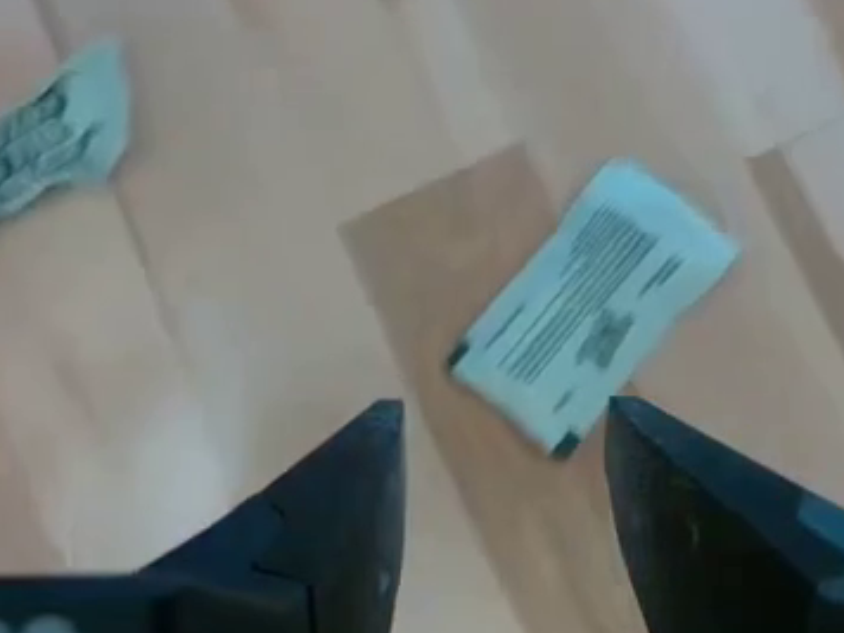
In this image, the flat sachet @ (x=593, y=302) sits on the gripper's right.
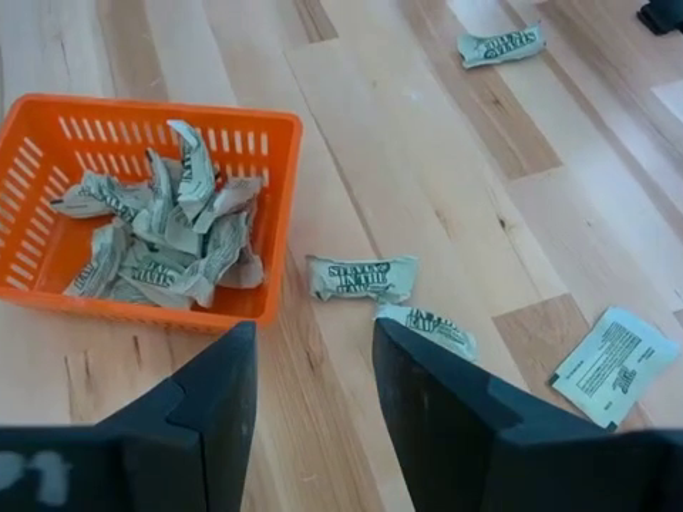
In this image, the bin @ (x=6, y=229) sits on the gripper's left.
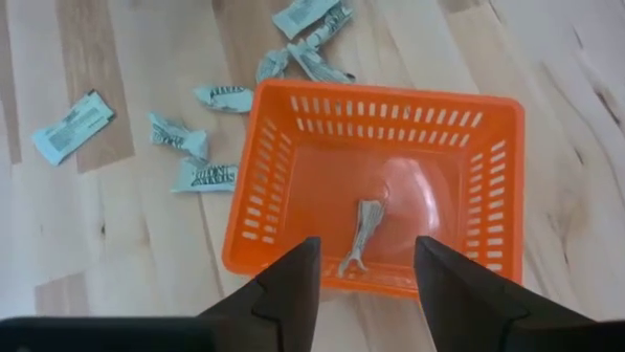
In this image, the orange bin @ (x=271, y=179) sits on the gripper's left.
